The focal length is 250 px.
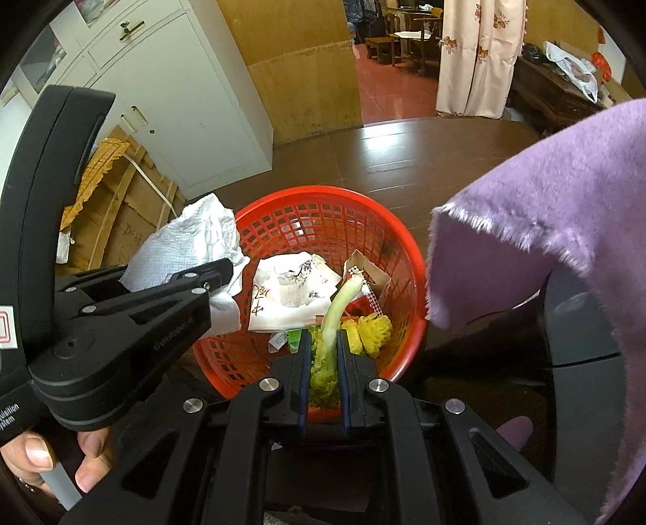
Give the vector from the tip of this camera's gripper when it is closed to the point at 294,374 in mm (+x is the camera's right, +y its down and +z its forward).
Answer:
(-12, 0, -43)

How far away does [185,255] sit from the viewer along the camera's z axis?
121 millimetres

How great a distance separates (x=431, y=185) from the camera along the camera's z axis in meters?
0.925

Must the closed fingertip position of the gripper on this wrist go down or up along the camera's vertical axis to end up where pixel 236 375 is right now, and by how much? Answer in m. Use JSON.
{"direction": "down", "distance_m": 0.049}

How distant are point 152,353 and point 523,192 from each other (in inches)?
4.38

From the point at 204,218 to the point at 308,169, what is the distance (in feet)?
3.446

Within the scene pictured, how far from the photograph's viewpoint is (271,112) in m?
1.106

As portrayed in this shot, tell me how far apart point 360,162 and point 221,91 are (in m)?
0.678

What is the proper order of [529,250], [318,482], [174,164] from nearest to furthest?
[529,250], [318,482], [174,164]

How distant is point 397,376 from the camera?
0.505ft

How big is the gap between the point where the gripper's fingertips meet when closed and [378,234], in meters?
0.133

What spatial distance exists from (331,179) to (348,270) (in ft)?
2.785

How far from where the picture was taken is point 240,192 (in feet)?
3.462

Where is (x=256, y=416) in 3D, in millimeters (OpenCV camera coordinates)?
(-19, 40, 61)

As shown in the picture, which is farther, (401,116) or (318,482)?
(401,116)

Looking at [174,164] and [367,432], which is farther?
[174,164]

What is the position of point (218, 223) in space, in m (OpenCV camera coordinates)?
(-0.063, -0.031, 0.137)

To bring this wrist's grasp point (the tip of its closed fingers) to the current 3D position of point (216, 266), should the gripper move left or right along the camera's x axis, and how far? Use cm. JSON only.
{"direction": "left", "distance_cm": 6.1}

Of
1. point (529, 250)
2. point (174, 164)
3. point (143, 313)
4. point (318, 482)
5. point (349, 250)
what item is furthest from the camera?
point (174, 164)

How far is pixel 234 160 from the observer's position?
963 mm

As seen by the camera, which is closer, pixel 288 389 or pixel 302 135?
pixel 288 389

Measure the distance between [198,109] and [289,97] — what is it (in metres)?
0.560

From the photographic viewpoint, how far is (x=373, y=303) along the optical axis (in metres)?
0.261

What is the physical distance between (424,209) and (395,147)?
1.396 feet

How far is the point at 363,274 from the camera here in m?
0.271

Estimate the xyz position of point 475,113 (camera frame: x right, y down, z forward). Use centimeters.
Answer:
(102.9, -110.2, 119.6)

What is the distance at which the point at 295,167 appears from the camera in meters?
1.089
